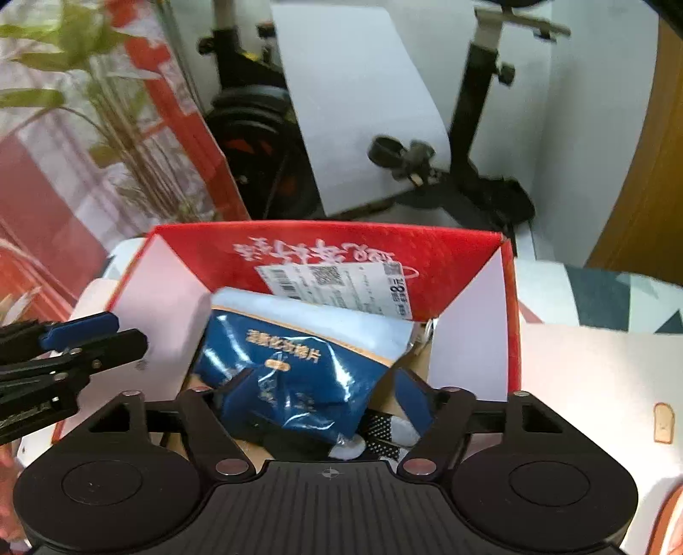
Compare the spot at pixel (348, 362) with the spot at pixel (225, 77): which one is closer to the camera?
Options: the spot at pixel (225, 77) | the spot at pixel (348, 362)
-> the spot at pixel (348, 362)
Depth to the spot at pixel (489, 237), please.
Options: 20.2 in | 12.2 in | 7.3 in | 33.6 in
-> 7.3 in
Say the depth of the spot at pixel (59, 298).
Options: 25.7 in | 16.2 in
-> 16.2 in
how far is the spot at pixel (267, 327) from the spot at pixel (477, 291) in real life
Options: 12.2 in | 6.2 in
-> 6.2 in
How far away does the spot at pixel (477, 291) sit from the point where this was shot?
Options: 8.2 in | 4.9 in | 2.9 in
-> 8.2 in
If I'm looking through this camera, how far away is the spot at pixel (267, 327)?
Options: 13.6 in | 9.4 in | 19.8 in
-> 9.4 in
